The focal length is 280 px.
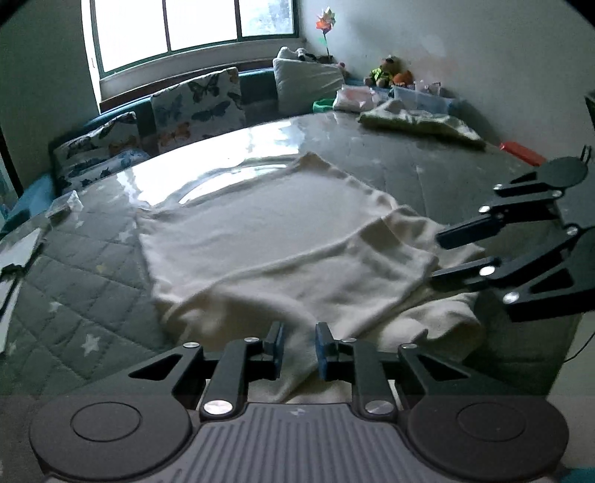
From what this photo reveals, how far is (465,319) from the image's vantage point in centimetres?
16.5

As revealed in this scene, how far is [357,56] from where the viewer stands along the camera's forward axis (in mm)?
1855

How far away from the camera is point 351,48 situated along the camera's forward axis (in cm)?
184.7

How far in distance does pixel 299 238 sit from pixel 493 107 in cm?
175.5

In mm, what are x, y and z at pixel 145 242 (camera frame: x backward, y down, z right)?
(-275, -21, -171)

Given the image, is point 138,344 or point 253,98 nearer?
point 138,344

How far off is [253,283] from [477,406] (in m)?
0.176

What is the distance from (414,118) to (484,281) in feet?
1.750

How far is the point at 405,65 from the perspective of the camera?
1.551 metres

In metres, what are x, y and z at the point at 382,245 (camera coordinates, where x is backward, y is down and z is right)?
(-0.244, -0.015, 0.076)

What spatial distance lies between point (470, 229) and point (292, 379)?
0.165 m

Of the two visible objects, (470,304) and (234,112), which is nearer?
(470,304)

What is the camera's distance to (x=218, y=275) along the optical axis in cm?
24.7

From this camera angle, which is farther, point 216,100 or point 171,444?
point 216,100

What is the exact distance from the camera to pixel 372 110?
57.1cm

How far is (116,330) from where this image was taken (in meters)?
0.204

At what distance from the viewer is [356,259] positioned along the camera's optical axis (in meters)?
0.233

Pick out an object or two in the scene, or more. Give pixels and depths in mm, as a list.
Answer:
- green-white cloth (420, 123): 518 mm
- grey quilted table (81, 297): 233 mm
- cream knit garment (268, 242): 279 mm
